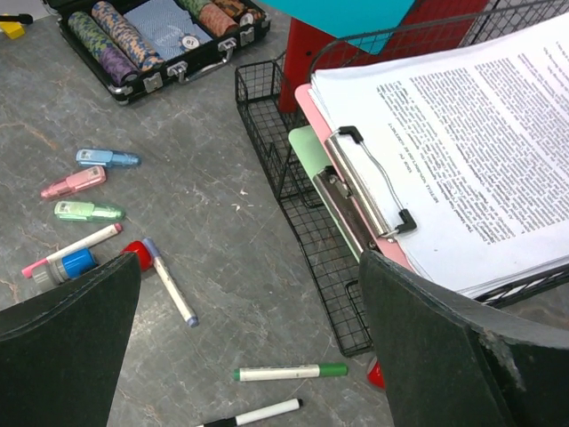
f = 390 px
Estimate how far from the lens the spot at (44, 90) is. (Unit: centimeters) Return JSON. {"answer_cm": 57.0}
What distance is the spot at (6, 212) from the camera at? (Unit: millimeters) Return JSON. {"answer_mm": 467}
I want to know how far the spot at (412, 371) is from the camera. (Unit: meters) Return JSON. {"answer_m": 0.103}
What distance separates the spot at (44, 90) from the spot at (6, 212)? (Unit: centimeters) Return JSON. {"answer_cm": 21.8}
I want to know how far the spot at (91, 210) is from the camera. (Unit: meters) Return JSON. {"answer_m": 0.469}
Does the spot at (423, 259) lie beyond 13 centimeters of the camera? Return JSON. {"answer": true}
